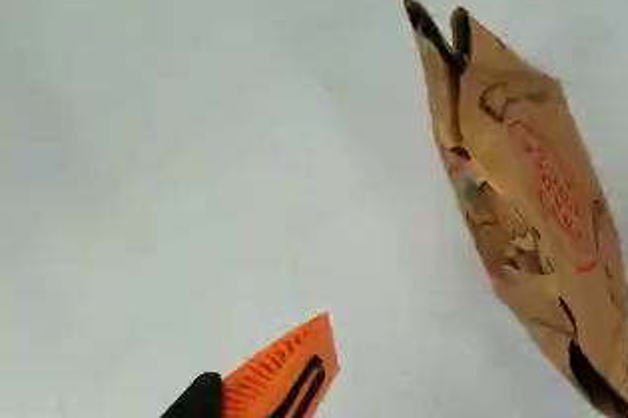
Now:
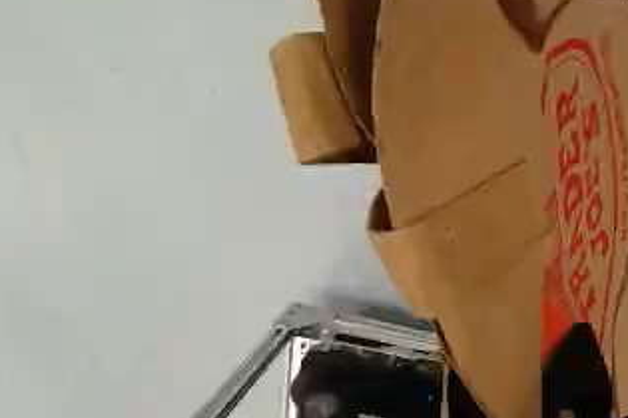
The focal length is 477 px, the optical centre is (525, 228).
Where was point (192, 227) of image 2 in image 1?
out of view
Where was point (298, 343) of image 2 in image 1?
out of view
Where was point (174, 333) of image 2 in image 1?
out of view
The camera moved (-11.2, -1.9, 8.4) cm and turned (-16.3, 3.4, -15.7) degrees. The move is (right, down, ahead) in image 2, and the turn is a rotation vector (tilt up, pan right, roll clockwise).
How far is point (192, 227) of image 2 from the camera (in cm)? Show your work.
In image 1: out of view, so can't triangulate
Estimated depth ≈ 67.4 cm
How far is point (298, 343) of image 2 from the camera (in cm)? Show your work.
In image 1: out of view, so can't triangulate
Estimated depth ≈ 63.2 cm
